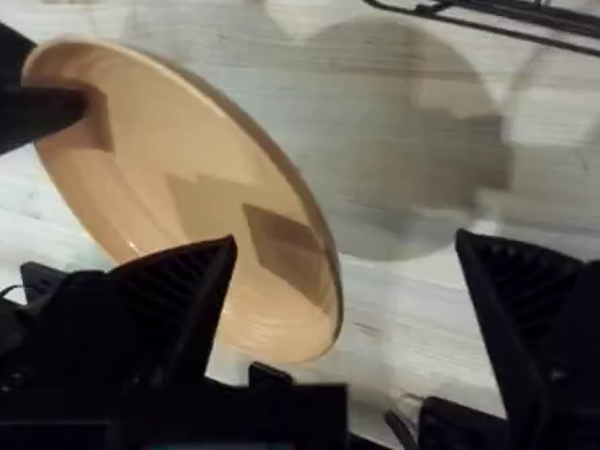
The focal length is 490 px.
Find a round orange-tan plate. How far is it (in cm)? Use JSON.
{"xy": [174, 176], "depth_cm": 23.0}
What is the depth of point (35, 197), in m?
0.554
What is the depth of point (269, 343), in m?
0.244
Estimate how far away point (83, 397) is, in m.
0.109
